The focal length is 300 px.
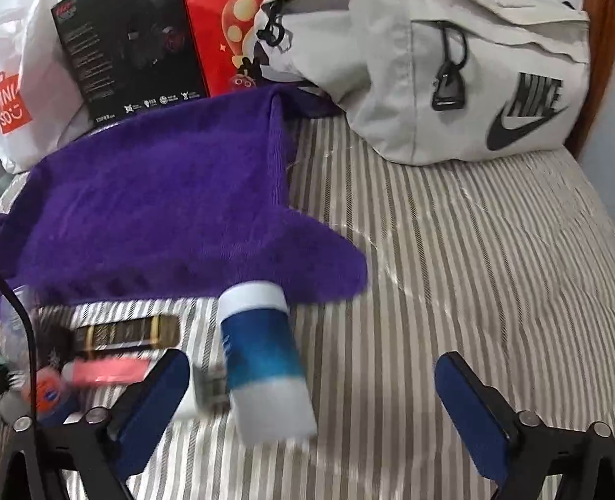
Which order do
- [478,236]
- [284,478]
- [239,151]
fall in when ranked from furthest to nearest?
[239,151]
[478,236]
[284,478]

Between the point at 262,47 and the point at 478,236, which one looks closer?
the point at 478,236

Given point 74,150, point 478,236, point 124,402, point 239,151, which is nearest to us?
point 124,402

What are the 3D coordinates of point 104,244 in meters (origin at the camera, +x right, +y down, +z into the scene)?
(-0.168, -0.007, 0.208)

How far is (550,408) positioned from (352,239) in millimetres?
170

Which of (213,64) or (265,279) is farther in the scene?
(213,64)

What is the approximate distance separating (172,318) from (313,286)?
0.089 metres

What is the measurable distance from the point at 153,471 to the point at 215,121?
0.989 feet

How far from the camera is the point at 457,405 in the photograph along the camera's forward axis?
0.274 ft

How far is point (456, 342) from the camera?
147 millimetres

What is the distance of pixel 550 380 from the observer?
124mm

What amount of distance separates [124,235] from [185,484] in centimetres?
18.7

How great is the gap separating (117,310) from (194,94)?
0.967 ft

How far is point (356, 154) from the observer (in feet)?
0.827

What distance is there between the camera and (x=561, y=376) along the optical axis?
4.87 inches

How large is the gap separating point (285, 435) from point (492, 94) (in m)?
0.253

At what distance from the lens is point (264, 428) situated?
10.6 centimetres

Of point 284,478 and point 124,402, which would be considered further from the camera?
point 284,478

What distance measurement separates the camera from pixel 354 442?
122 mm

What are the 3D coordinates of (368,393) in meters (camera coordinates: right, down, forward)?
(0.030, 0.072, 0.137)

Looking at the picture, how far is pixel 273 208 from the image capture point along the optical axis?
16.5 centimetres

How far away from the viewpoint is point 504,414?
0.061 m

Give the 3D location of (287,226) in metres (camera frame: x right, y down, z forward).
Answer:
(-0.010, -0.012, 0.154)
